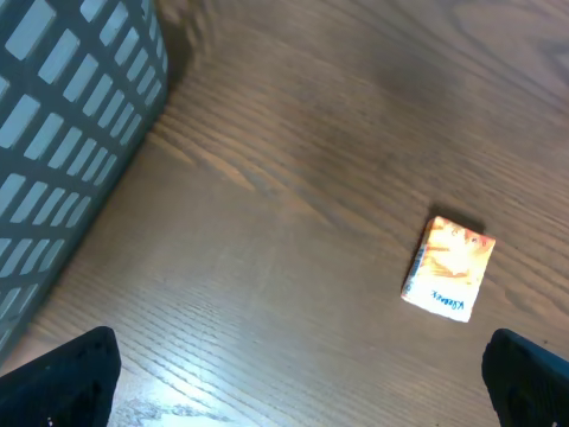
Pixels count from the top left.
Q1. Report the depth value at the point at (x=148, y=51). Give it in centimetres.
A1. 26.2 cm.

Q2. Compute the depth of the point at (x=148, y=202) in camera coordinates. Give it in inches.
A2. 13.4 in.

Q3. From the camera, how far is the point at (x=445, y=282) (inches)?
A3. 12.1 in.

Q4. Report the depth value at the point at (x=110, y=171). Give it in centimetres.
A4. 30.4 cm.

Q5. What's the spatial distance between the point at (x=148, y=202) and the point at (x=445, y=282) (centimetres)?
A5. 26.0 cm.

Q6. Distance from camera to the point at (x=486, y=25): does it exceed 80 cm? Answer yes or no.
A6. No.

